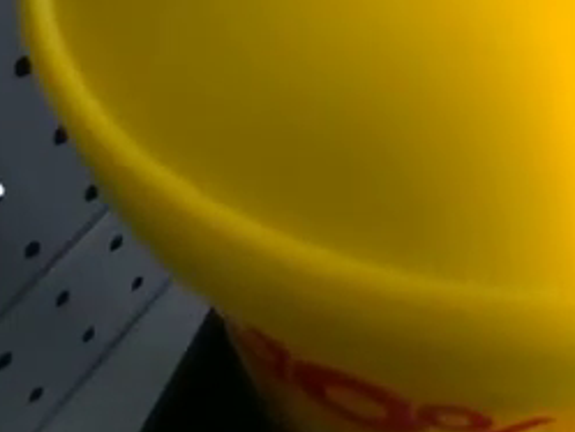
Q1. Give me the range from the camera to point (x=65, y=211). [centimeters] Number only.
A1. 26.2

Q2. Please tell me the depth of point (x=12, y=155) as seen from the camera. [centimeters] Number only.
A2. 24.1

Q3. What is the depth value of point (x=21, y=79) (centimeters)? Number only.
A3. 23.4

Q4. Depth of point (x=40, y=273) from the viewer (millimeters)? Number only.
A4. 262

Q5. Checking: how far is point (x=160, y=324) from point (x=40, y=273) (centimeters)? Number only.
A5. 5.0

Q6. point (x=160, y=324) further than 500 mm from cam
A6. no

